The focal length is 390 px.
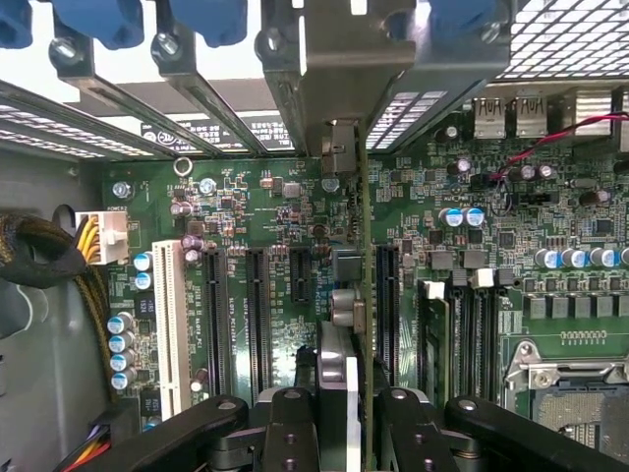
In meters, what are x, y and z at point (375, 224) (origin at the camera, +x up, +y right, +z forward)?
(0.007, 0.029, 0.184)

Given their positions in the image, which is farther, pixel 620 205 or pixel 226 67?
pixel 620 205

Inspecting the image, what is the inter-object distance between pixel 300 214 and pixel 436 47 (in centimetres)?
11.9

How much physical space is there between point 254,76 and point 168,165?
0.115 meters

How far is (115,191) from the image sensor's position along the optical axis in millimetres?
185

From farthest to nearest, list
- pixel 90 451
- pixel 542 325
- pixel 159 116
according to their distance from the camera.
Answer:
pixel 542 325, pixel 90 451, pixel 159 116

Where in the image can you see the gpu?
(361, 295)

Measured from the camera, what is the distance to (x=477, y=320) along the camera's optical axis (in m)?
0.183

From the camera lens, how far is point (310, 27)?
0.231ft

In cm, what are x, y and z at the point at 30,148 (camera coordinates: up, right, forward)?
(3.3, -10.3, 14.0)

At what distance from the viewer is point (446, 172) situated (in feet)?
0.595

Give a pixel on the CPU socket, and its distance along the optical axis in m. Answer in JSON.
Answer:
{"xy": [565, 383], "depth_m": 0.185}

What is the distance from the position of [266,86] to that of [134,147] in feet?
0.291

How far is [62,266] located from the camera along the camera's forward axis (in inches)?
5.52

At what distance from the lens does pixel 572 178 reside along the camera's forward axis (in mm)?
180

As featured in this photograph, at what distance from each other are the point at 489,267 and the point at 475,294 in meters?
0.016

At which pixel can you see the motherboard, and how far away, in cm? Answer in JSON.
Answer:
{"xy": [246, 197], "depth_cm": 18.4}

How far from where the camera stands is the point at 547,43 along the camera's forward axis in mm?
112

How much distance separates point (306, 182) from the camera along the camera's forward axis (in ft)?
0.601

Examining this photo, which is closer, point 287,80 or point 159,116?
point 287,80
